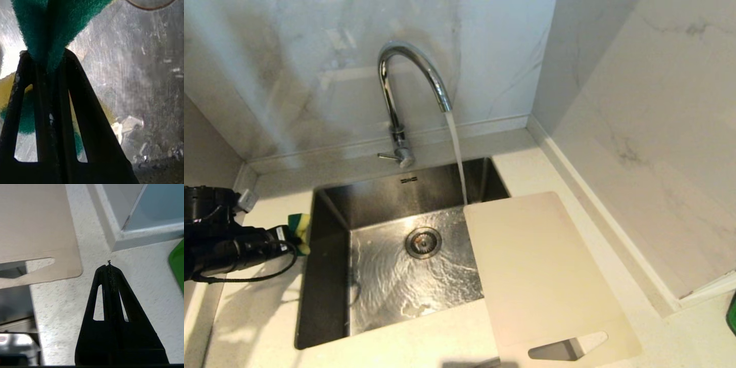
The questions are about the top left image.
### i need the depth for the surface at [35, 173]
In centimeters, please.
8.0 cm

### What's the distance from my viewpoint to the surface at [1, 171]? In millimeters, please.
78 mm

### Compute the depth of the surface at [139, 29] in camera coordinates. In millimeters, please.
457 mm

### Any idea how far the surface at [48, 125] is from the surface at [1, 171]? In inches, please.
0.8 in

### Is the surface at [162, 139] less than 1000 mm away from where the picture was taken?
yes

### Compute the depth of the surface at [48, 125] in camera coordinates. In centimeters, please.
9.4 cm

